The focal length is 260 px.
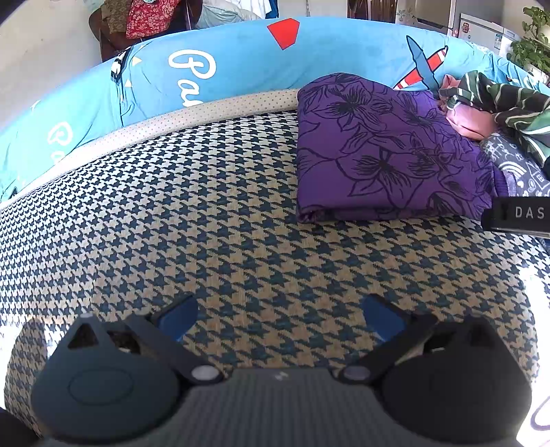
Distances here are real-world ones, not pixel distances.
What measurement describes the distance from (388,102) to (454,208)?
193mm

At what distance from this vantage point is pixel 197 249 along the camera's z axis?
0.276 meters

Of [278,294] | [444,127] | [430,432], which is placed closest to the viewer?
[430,432]

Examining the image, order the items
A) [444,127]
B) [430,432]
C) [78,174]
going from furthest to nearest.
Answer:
[78,174], [444,127], [430,432]

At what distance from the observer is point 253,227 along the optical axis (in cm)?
28.7

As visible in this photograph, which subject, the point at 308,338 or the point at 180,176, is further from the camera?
the point at 180,176

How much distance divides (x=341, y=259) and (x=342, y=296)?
0.040 meters

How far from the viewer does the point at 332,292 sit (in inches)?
9.22

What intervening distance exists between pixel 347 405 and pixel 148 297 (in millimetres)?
252

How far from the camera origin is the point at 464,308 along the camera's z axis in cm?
20.3

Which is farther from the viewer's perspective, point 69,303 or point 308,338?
point 69,303

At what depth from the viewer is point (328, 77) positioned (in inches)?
13.19

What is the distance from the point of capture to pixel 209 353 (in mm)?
207

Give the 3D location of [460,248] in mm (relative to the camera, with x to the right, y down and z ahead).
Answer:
(206, 13, 245)

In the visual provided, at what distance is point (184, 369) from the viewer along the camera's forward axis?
6.1 cm

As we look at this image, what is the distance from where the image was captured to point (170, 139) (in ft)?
1.335

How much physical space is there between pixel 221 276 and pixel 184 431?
0.219 metres

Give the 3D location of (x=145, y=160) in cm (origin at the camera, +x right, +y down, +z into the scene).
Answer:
(-22.7, -12.8, 37.5)

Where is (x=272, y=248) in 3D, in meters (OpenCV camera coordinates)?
(-0.010, 0.012, 0.270)

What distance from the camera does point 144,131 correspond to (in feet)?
1.329

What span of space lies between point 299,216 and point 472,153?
0.918 feet

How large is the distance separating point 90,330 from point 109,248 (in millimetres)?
268
